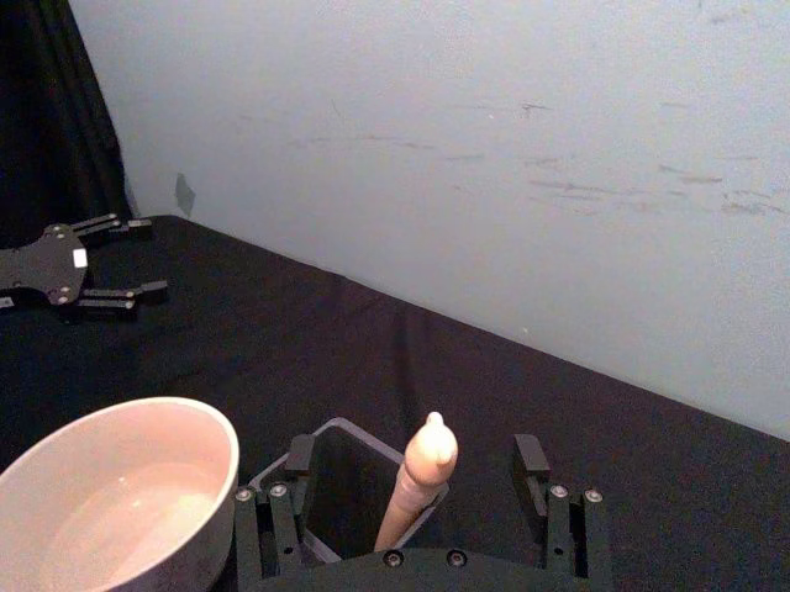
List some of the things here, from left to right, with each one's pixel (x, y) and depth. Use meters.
1. black curtain: [61, 160]; 0.860 m
2. pink bowl: [133, 495]; 0.313 m

